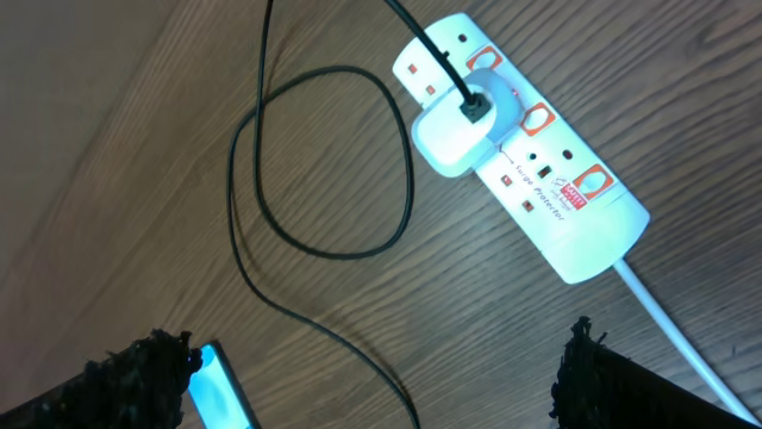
Input: Does aligning the hand with the phone involve moving right? True or false?
Output: False.
Input: Going 500 mm along the direction the fingers point: short of the phone still? True or false?
Output: False.
